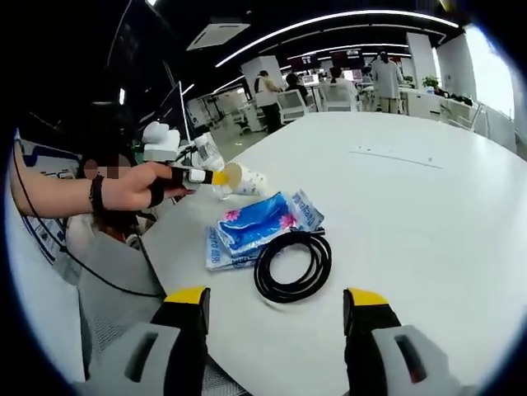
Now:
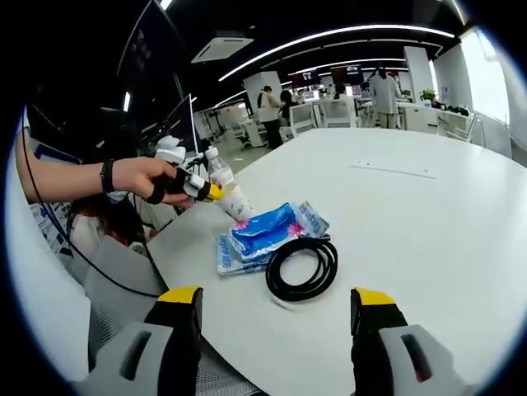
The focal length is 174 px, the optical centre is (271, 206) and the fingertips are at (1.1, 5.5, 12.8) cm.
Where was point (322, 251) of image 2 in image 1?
[315, 246]
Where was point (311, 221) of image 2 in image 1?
[305, 212]
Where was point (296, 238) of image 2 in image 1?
[288, 232]
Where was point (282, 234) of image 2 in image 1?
[273, 227]
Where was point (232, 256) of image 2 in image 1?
[221, 251]
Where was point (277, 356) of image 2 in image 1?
[266, 359]
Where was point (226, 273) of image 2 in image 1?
[215, 269]
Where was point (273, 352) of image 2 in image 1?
[262, 355]
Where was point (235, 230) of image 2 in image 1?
[223, 222]
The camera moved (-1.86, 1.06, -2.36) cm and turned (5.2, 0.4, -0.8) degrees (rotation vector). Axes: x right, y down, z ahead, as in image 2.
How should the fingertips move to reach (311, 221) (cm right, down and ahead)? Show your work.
Same point in image 1: (305, 212)
Lens distortion: small
With the camera's turn undone = (305, 212) rotated by (-5.2, -0.4, 0.8) degrees = (304, 228)
Disparity in x = 304 - 311 = -7 px, too small to triangulate
Depth by eye ≈ 32.3 cm
Right of the camera = (x - centre x) * depth / focal length = (311 - 271) * 32.3 / 174 = 7.4 cm
Down from the camera = (y - centre y) * depth / focal length = (221 - 206) * 32.3 / 174 = 2.8 cm
Offset = (right, down, depth) - fingertips = (7.4, 2.8, 32.3) - (1.1, 5.5, 12.8) = (6.3, -2.7, 19.5) cm
Would closing now pinch that exact spot? no
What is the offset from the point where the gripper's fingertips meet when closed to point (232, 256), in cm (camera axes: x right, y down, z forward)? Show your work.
Same point in image 1: (221, 251)
Lens distortion: too large to triangulate
Depth by eye ≈ 30.8 cm
Right of the camera ≈ -7.3 cm
Down from the camera ≈ 9.3 cm
Offset = (right, down, depth) - fingertips = (-7.3, 9.3, 30.8) - (1.1, 5.5, 12.8) = (-8.4, 3.8, 18.0) cm
Would closing now pinch that exact spot? no
